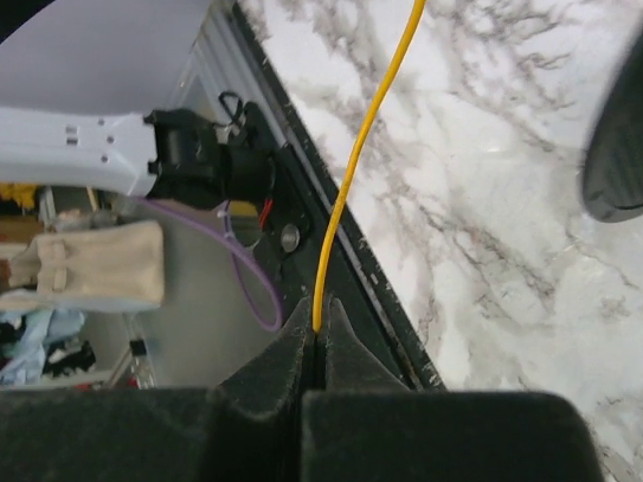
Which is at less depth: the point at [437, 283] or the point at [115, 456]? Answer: the point at [115, 456]
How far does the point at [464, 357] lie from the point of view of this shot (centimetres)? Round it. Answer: about 35 cm
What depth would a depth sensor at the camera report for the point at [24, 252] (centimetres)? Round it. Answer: about 66 cm
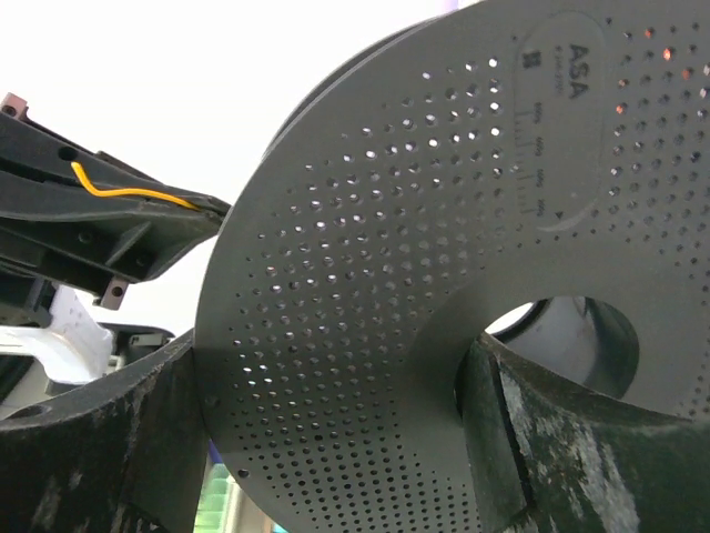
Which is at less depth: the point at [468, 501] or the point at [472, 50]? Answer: the point at [472, 50]
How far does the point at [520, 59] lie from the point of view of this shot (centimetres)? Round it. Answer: about 8 cm
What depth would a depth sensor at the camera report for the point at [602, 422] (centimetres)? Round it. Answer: about 6 cm
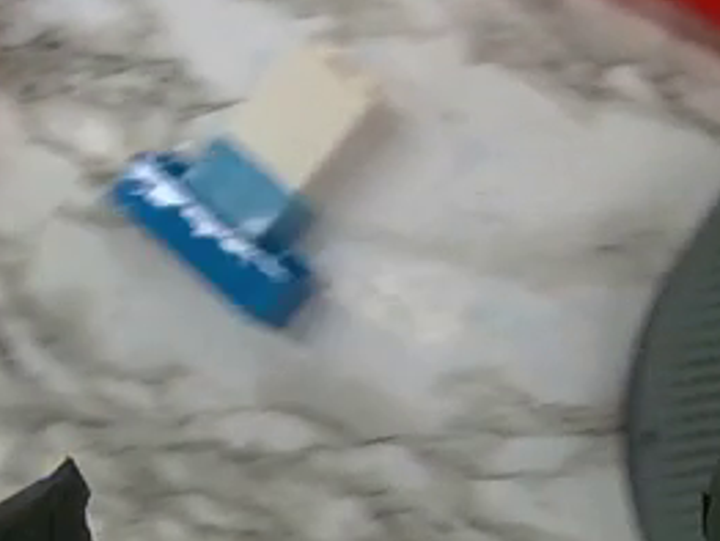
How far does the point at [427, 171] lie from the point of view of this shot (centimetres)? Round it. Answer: about 36 cm
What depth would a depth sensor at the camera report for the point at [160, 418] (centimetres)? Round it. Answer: about 37 cm
